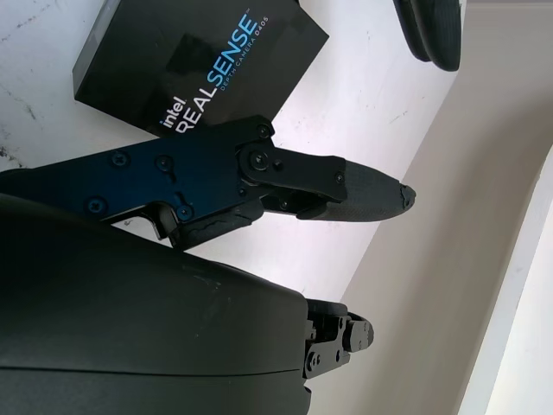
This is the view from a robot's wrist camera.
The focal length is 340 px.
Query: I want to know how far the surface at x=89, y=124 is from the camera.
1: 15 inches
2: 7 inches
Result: 2: 7 inches
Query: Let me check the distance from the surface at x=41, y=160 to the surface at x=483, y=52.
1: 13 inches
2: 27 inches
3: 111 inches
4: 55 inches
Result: 4: 55 inches
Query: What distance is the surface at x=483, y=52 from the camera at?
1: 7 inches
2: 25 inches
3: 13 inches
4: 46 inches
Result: 4: 46 inches
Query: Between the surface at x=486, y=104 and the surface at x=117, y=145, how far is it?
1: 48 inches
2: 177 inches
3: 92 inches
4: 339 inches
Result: 1: 48 inches
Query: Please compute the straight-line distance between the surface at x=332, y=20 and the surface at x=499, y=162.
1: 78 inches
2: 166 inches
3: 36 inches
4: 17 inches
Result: 3: 36 inches
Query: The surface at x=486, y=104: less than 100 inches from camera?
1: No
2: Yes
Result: 2: Yes
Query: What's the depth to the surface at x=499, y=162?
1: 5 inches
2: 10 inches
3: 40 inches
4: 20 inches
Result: 3: 40 inches
